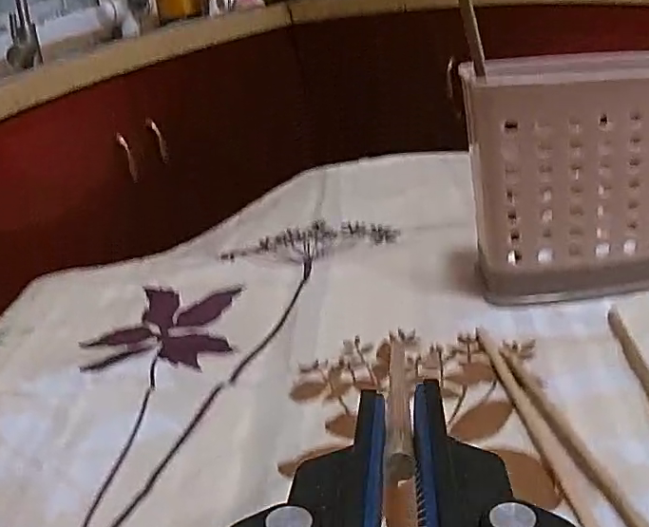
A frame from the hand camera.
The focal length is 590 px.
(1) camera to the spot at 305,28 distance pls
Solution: 1.03 m
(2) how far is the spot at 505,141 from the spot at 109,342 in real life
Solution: 0.31 m
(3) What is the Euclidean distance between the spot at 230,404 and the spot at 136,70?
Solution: 0.64 m
